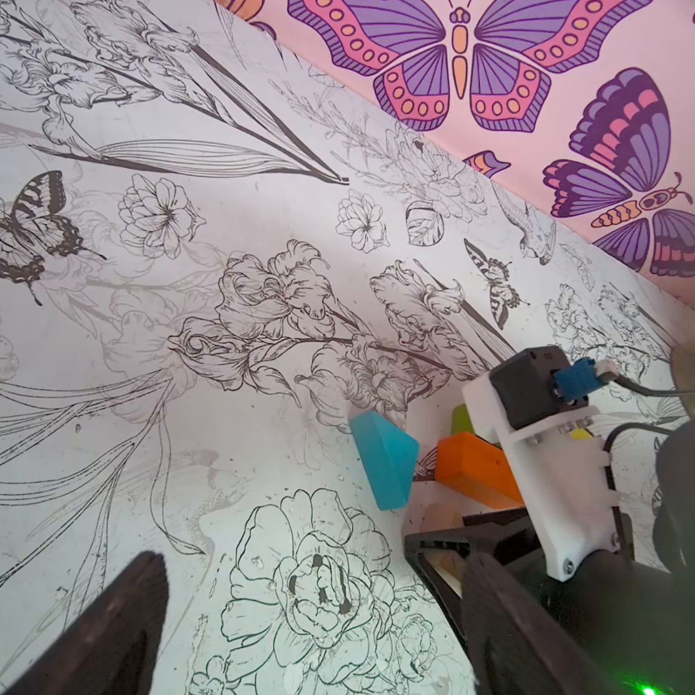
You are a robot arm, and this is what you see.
Q: How far away along the pointing direction is the skewed orange block from the gripper fingertips?
A: 16.0 cm in the pointing direction.
Q: The skewed orange block — left of the gripper or not? Yes or no?
A: No
